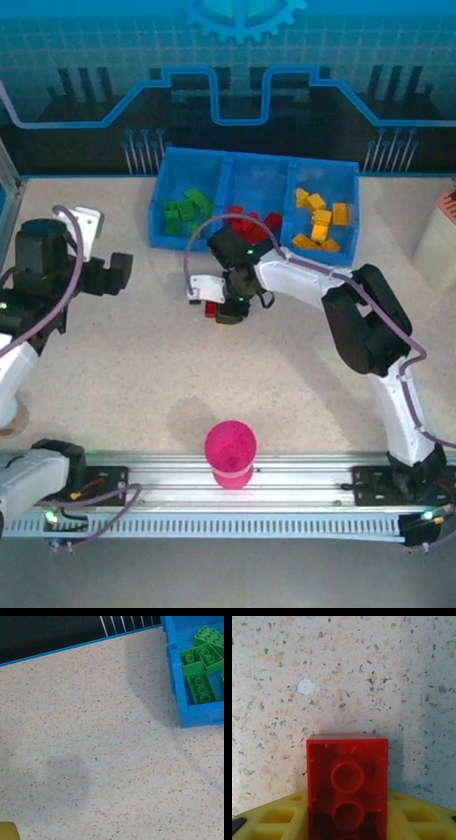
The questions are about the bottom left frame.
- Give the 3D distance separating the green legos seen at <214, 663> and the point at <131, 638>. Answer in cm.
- I get 17.2 centimetres.
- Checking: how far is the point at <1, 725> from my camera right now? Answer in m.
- Approximately 0.500 metres.
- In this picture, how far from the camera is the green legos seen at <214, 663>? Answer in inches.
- Somewhere near 17.1 inches.
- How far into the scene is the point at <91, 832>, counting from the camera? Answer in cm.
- About 36.5 centimetres from the camera.
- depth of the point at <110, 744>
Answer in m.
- 0.426 metres.
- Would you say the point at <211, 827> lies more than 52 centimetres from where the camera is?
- No.
